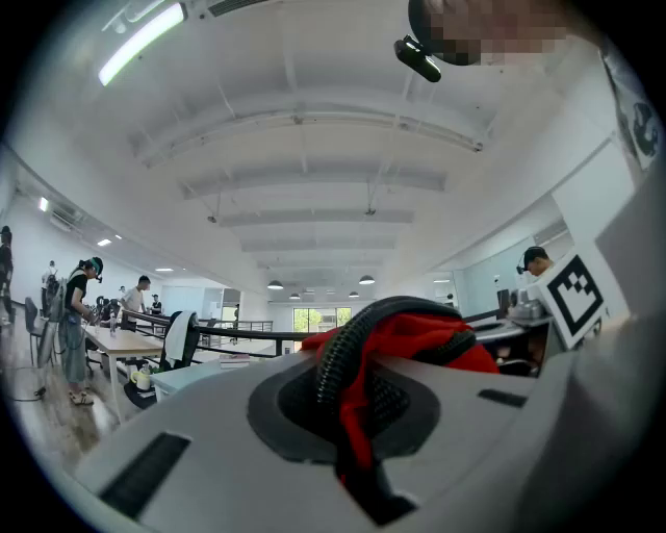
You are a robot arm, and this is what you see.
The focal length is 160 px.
sensor-to-surface at (263,243) distance ... 533 centimetres
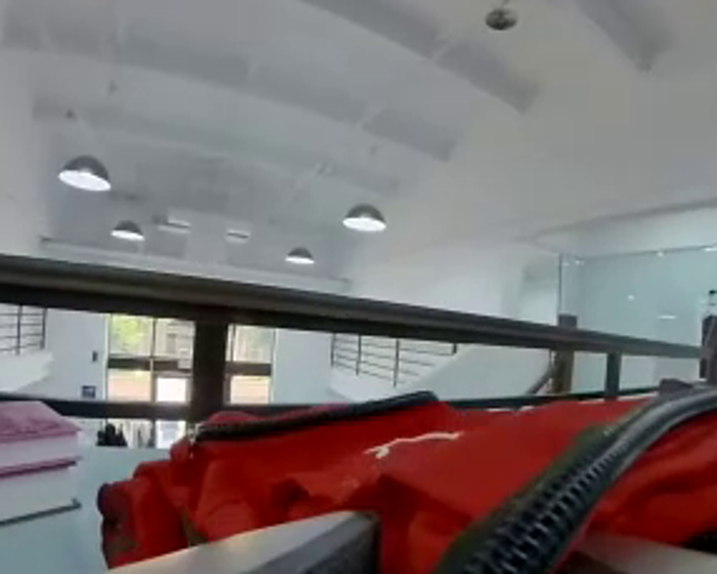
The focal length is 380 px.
sensor-to-surface at (342,101) distance ... 449 centimetres
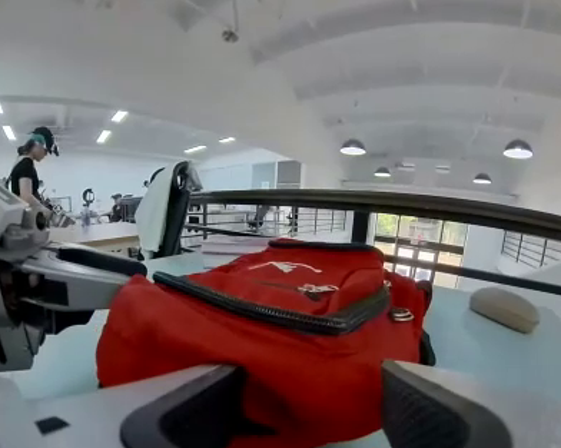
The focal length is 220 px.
sensor-to-surface at (169,109) distance ... 294 centimetres
